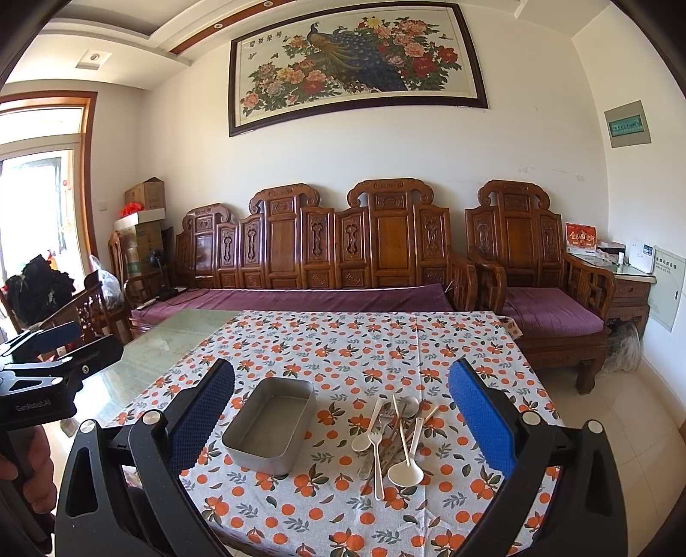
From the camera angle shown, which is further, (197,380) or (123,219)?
(123,219)

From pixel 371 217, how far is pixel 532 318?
1057 millimetres

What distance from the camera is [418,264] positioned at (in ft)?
4.899

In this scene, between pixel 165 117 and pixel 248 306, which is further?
pixel 165 117

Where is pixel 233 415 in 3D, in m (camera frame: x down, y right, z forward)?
(0.270, -0.231, 0.483)

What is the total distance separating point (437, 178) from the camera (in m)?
1.435

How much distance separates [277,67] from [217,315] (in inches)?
68.64

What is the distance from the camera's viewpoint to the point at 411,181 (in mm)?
1437

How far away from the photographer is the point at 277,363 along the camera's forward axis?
26.71 inches

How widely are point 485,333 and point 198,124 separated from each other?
2.407 metres

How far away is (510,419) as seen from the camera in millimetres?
67

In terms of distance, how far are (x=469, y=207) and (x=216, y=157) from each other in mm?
1855

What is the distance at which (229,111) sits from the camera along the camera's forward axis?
5.064 ft

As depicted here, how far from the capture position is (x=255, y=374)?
633mm

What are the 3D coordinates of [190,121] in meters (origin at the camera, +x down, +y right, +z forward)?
(-1.430, -1.290, 1.645)

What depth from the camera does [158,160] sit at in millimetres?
1816

